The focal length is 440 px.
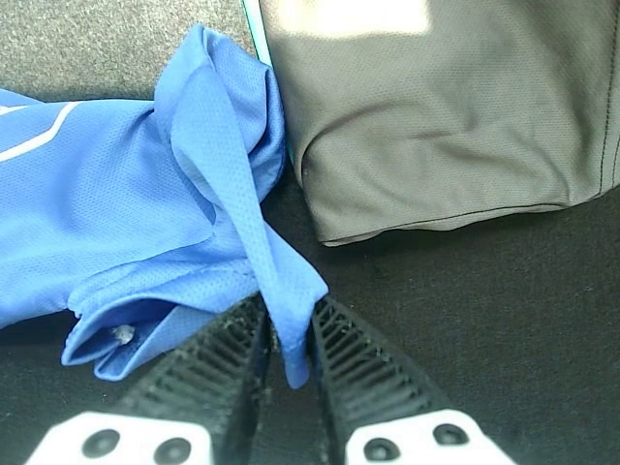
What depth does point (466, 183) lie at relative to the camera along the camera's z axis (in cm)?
19.7

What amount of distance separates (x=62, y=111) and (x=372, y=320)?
0.187m

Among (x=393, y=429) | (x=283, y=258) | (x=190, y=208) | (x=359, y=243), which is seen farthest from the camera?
(x=359, y=243)

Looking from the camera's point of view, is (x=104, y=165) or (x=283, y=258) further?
(x=104, y=165)

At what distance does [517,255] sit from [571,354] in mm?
71

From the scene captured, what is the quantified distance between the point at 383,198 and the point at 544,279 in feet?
0.408

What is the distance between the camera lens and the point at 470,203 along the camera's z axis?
0.198 metres

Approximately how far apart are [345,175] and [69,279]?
12.3 centimetres

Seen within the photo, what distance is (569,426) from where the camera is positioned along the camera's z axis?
0.268 metres

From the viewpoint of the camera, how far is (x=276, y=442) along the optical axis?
273mm

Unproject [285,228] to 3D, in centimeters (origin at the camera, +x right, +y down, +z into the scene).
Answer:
(-1.1, 0.1, 24.4)

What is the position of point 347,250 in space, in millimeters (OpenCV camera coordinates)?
(24, 14, 246)

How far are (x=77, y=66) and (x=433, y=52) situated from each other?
17.5 cm

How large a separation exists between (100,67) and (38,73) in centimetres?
3.3

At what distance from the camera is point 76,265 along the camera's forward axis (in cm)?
18.2

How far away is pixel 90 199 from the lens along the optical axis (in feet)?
0.606

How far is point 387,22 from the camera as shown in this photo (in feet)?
0.601

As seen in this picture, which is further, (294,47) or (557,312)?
(557,312)

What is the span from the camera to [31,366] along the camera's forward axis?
0.868 ft

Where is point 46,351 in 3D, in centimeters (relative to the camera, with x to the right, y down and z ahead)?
(-15.3, 7.4, 26.2)

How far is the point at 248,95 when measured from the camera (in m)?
0.177

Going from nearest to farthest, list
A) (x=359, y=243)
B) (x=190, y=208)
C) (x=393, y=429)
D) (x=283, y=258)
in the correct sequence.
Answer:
(x=393, y=429), (x=283, y=258), (x=190, y=208), (x=359, y=243)
